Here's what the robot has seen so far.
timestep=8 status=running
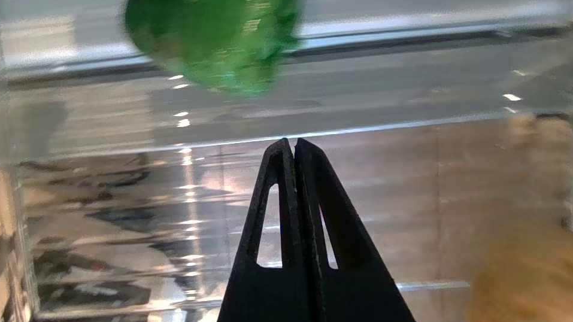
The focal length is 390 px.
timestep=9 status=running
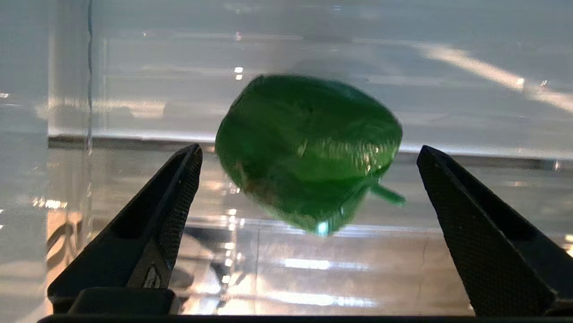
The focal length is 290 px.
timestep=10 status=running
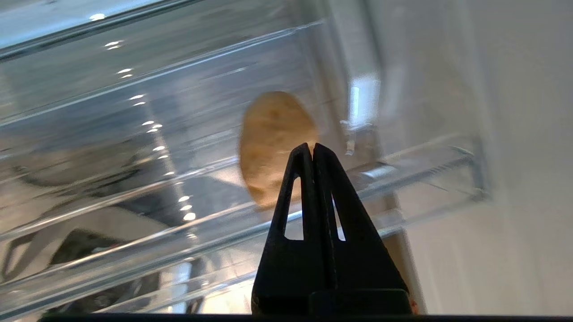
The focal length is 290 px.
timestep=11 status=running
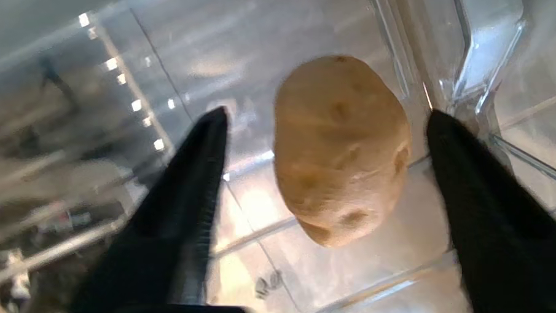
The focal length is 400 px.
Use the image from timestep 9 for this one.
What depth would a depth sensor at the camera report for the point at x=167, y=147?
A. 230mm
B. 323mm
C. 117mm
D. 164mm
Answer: A
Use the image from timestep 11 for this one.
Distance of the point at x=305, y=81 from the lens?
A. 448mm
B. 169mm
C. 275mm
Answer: B
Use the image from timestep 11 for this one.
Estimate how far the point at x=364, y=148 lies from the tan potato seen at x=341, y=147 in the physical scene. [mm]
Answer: 10mm
